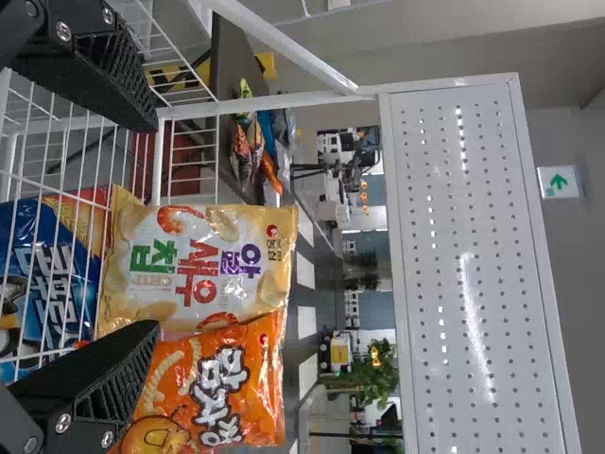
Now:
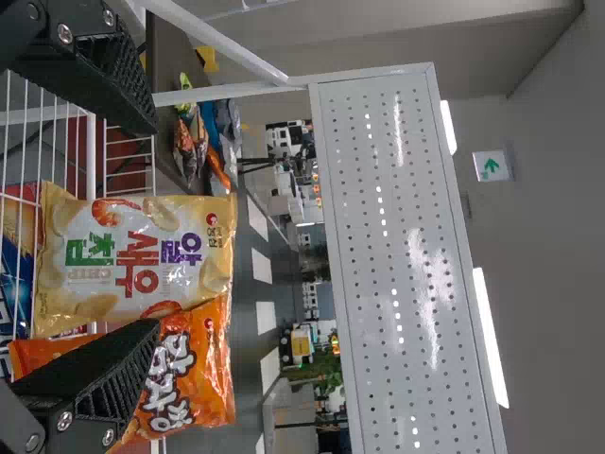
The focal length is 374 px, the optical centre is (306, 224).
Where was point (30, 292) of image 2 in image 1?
[96, 294]
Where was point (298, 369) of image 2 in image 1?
[335, 377]
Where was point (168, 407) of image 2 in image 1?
[219, 422]
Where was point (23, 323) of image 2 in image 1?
[87, 324]
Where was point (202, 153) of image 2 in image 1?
[257, 158]
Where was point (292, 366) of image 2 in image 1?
[330, 374]
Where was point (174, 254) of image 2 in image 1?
[233, 266]
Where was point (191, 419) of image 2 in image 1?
[240, 437]
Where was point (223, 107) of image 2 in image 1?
[280, 113]
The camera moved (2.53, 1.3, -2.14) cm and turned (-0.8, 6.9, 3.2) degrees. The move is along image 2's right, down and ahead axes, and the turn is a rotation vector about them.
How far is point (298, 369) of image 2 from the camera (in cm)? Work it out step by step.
Match in image 1: (335, 377)
Lens distortion: small
With the camera's turn undone = (335, 377) rotated by (0.8, -6.9, -3.2) degrees = (298, 370)
Disparity in y = 370 - 369 = 1 px, too small to triangulate
Estimated depth ~ 703.9 cm
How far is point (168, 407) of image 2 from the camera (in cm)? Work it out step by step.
Match in image 1: (219, 422)
Lens distortion: small
With the camera's turn undone = (219, 422) rotated by (0.8, -6.9, -3.2) degrees = (182, 428)
Disparity in y = 428 - 407 = 21 px
Pixels from centre = 428 - 224 = 204 px
Depth = (focal length * move down - pixels from centre * move ahead) / disparity = (374 * 1.3 - 204 * (-2.14)) / 21 = (486.2 - (-436.56)) / 21 = 922.76 / 21 = 43.9 cm
